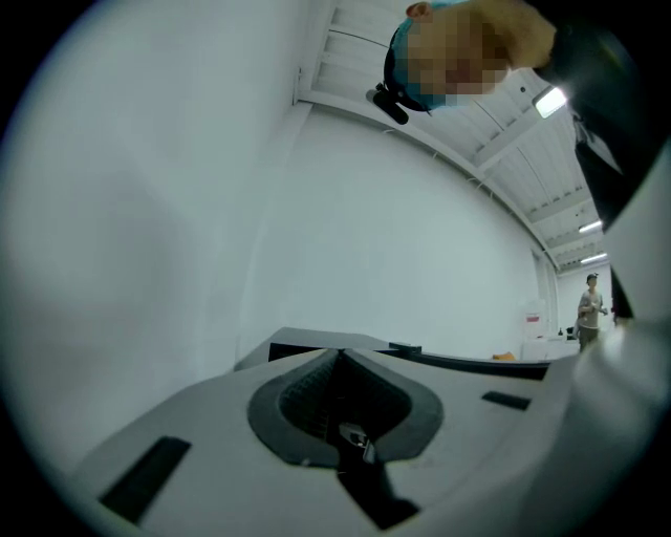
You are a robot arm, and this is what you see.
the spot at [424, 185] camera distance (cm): 114.8
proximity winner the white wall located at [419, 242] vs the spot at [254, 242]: spot at [254, 242]
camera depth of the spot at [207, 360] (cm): 46.8
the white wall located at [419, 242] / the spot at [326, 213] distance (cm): 64.0
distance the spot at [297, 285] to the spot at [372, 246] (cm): 45.8
